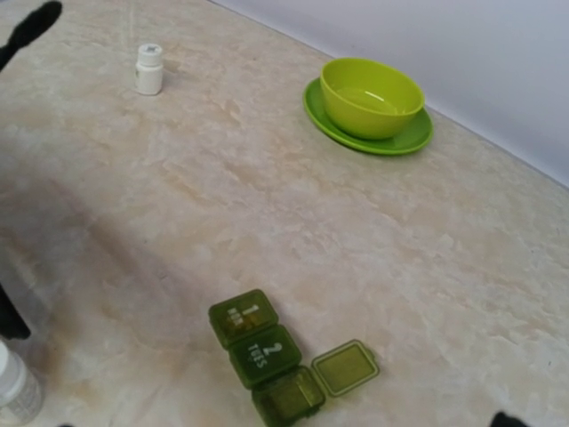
The small white bottle located at column 148, row 64 is approximately 1.1 inches in width.
The actual distance between the small white bottle located at column 148, row 64 and the matching plate located at column 415, row 135 is close to 11.7 inches.
